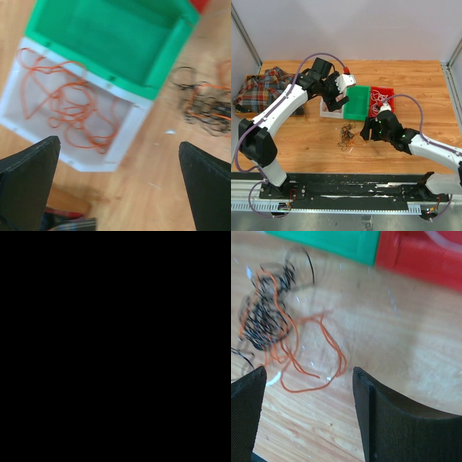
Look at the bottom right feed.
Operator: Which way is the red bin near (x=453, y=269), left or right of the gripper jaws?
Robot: right
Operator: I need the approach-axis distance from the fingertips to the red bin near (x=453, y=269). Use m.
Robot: 0.051 meters more.
